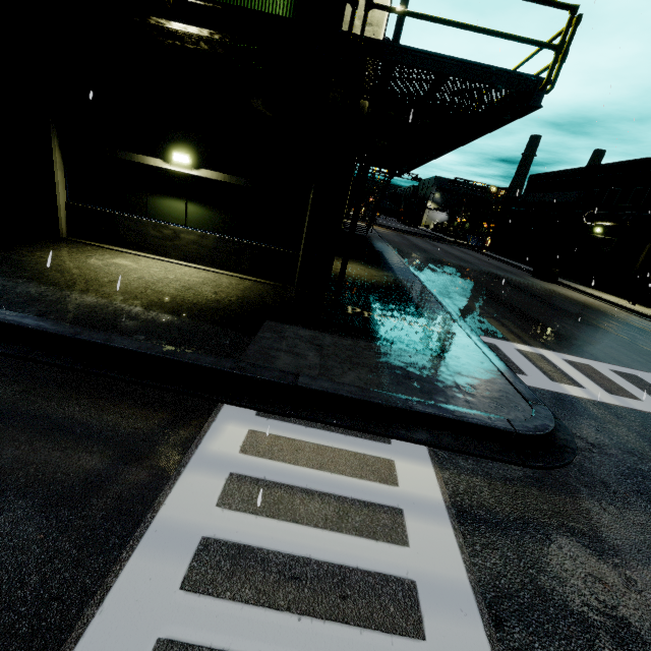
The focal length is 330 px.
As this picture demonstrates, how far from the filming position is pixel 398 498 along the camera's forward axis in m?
3.59

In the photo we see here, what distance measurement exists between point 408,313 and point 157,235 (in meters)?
7.74

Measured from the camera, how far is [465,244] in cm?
5206

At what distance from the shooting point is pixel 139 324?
6.42 meters

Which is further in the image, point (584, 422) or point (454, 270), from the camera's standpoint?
point (454, 270)

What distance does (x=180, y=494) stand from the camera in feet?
10.2

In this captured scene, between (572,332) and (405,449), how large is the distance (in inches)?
476

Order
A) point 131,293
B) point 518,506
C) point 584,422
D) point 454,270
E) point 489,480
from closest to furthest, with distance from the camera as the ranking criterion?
point 518,506
point 489,480
point 584,422
point 131,293
point 454,270

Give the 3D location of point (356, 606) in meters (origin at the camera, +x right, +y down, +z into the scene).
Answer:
(0.24, 2.20, 2.55)

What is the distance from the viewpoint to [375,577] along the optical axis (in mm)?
2781

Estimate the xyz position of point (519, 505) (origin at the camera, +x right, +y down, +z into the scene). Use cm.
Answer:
(231, 214, 388)

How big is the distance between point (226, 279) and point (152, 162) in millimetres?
3701

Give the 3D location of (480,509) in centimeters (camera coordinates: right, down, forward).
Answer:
(176, 209, 370)

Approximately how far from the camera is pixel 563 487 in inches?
170

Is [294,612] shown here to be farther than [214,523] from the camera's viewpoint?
No

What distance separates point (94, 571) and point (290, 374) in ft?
9.84

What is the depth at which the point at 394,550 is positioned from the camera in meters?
3.03

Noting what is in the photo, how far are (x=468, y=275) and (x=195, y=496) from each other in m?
22.3

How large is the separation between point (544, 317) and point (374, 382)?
493 inches

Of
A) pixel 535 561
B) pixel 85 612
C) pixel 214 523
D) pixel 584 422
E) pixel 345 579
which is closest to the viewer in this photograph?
pixel 85 612

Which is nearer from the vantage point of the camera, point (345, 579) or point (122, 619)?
point (122, 619)

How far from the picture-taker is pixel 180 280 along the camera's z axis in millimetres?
8469

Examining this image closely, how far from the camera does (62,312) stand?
626 cm
